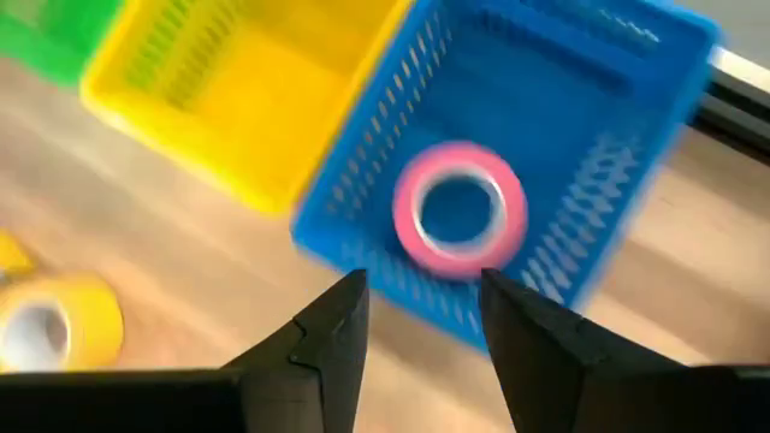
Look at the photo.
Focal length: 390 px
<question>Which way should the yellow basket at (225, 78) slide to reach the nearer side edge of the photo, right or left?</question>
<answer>Left</answer>
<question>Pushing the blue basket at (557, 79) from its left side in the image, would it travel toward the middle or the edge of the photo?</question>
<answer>The edge</answer>
